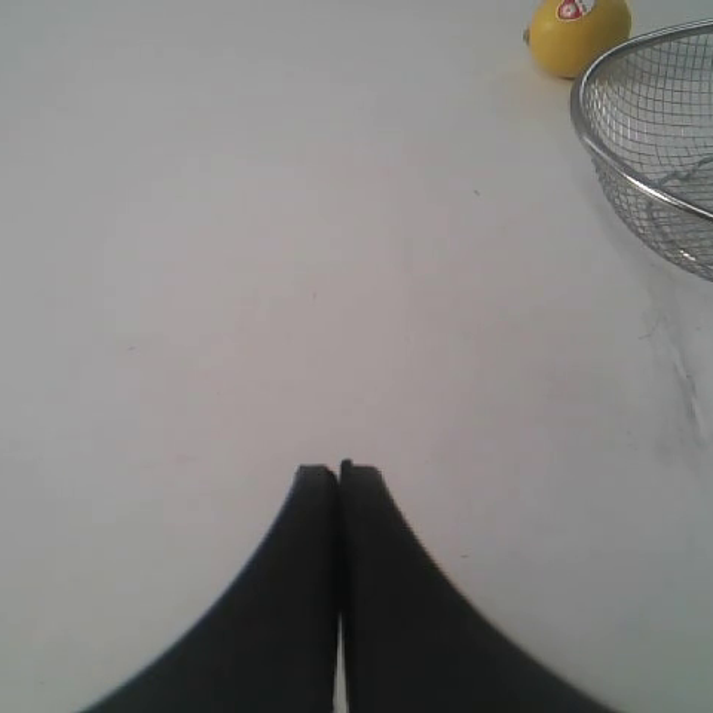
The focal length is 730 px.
(1) After exchanging the two side halves of this picture, would the right half contain the lemon near column 569, row 33?
Solution: no
(2) For 'the gripper does not have the lemon near column 569, row 33 on its ___ side' to be inaccurate in the camera view, which word goes in the blank, right or left?
Solution: right
